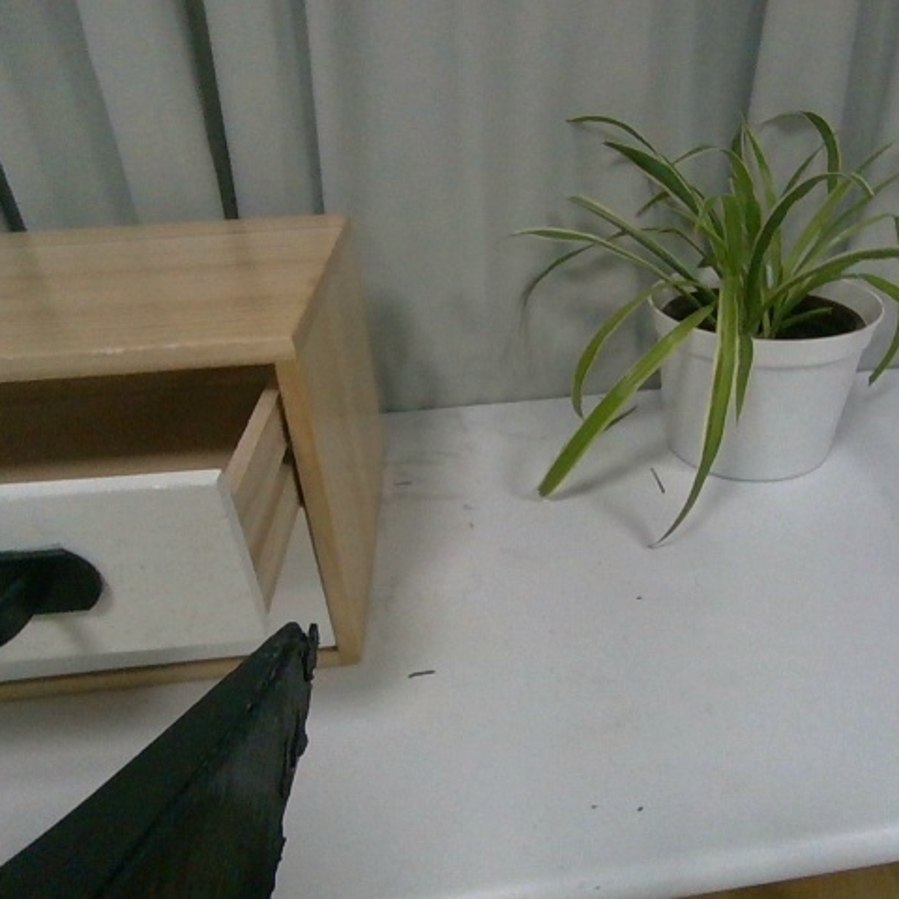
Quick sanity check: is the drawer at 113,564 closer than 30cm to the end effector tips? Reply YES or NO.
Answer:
YES
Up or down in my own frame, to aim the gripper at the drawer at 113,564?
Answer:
down
